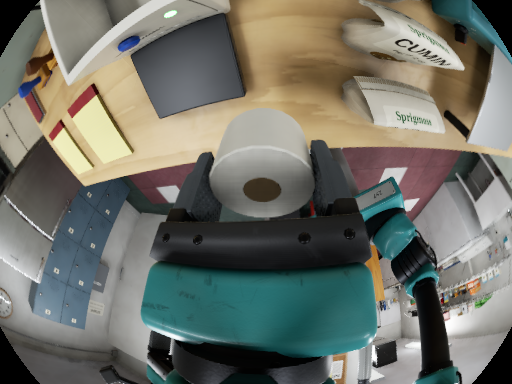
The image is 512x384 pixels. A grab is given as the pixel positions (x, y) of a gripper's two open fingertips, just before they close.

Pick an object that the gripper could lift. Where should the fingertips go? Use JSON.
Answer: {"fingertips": [[408, 133], [415, 73]]}

